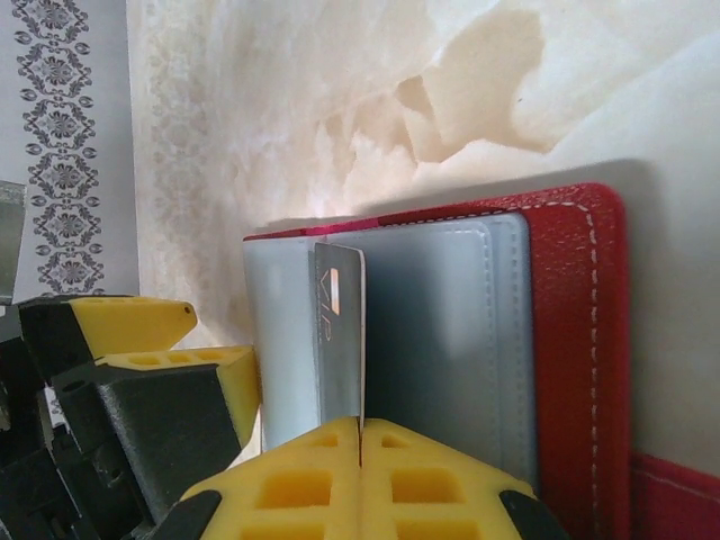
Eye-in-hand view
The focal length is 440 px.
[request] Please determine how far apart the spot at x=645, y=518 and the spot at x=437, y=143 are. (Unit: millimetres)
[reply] 78 millimetres
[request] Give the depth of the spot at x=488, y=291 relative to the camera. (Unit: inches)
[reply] 3 inches
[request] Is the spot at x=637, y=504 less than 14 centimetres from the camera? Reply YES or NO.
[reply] YES
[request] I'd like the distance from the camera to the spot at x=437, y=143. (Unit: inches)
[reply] 4 inches
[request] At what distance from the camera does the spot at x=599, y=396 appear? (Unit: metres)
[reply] 0.07 metres
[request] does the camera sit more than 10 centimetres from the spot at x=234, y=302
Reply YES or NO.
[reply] YES
